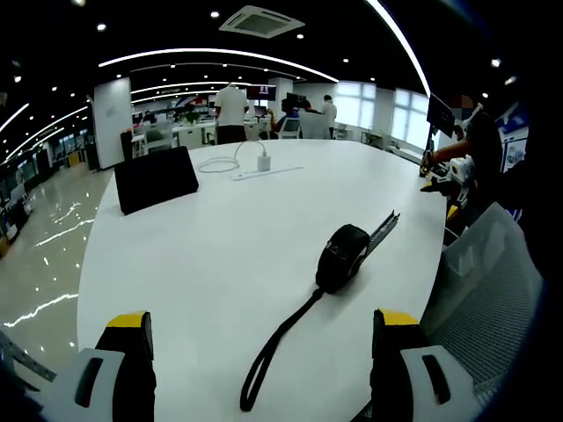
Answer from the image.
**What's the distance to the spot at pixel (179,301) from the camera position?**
0.215 m

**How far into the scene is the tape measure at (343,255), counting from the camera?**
0.211 m

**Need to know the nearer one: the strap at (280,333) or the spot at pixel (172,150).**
the strap at (280,333)

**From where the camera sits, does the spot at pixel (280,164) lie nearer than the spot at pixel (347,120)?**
yes

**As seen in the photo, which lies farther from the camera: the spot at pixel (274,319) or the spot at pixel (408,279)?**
the spot at pixel (408,279)

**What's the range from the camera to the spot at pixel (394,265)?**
0.287 m

